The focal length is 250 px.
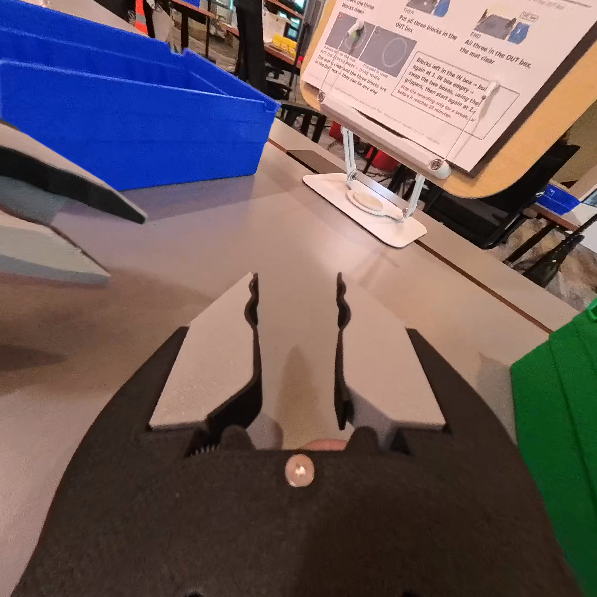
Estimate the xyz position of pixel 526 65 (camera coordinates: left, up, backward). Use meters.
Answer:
(-0.228, 0.233, -0.250)

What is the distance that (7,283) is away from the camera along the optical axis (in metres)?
0.170

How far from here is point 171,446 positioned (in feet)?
0.188

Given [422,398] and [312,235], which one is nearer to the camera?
[422,398]

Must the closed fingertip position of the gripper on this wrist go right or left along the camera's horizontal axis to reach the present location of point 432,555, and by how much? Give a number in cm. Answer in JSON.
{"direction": "right", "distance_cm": 2.2}

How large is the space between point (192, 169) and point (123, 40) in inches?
8.35

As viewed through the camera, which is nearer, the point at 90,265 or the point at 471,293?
the point at 90,265

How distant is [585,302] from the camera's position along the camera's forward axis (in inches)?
110.14

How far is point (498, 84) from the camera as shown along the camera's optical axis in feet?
0.864

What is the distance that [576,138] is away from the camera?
14.939 feet

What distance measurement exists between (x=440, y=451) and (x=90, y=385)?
0.587ft

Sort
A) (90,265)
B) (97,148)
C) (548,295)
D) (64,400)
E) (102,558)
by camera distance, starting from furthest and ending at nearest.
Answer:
(548,295)
(97,148)
(64,400)
(90,265)
(102,558)

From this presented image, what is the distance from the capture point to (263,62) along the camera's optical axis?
1.192 m

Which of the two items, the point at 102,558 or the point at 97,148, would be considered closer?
the point at 102,558

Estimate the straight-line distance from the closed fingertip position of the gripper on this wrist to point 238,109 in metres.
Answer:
0.270

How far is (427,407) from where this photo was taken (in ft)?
0.216

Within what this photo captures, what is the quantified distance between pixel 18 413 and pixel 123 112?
24.3 cm

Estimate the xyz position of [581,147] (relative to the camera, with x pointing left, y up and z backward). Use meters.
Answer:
(-5.041, 2.682, -4.460)

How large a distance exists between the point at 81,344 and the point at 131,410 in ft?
0.444

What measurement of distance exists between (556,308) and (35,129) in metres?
0.718

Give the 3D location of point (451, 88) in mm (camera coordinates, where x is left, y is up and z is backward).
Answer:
(-174, 239, -285)

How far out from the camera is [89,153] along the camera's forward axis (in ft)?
0.745

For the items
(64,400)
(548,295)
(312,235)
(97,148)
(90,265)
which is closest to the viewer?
(90,265)

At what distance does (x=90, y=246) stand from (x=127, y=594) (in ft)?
0.813

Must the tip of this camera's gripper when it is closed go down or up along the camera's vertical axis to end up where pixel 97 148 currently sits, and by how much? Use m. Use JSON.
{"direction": "up", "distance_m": 0.122}

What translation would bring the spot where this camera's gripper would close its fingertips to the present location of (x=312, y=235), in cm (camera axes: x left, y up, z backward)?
(-2.0, 7.1, -19.0)

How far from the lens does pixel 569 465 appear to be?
0.166 metres
